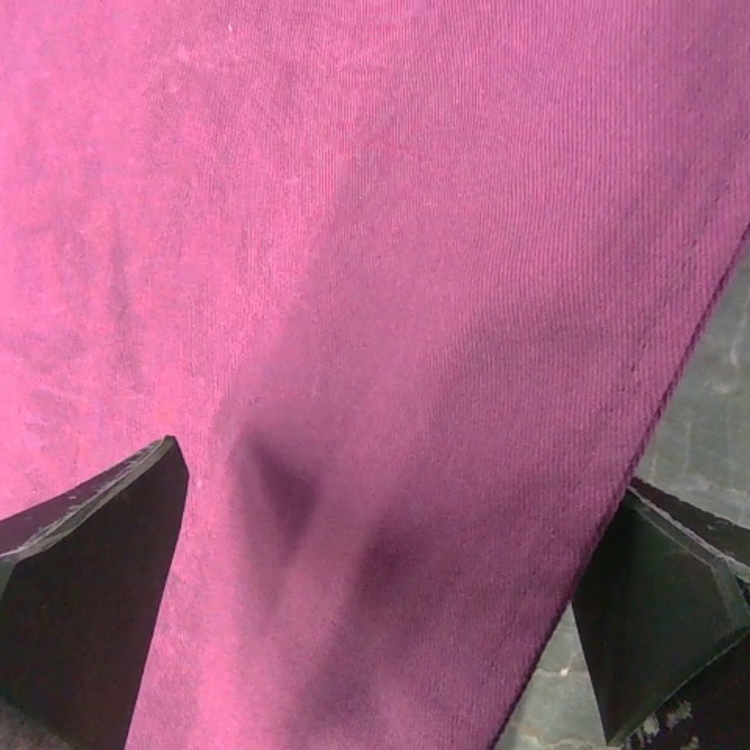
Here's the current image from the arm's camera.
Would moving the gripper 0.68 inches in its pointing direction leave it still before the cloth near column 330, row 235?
Yes
